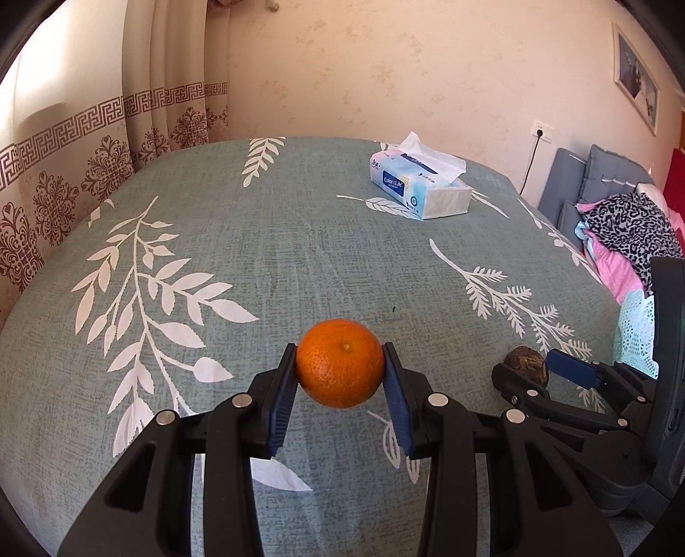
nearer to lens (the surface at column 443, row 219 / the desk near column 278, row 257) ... The desk near column 278, row 257.
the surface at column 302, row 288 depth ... 21 centimetres.
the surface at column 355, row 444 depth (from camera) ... 13 centimetres.
